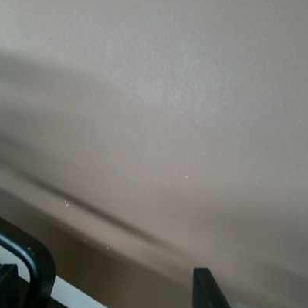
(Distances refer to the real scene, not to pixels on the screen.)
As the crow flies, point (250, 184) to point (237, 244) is 5.1cm.
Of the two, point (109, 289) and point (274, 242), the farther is point (109, 289).
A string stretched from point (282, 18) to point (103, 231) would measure 23.6cm.
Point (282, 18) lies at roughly 24.0cm from the camera.
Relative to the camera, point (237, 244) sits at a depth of 25.3cm.
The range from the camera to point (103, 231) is 28.5cm.
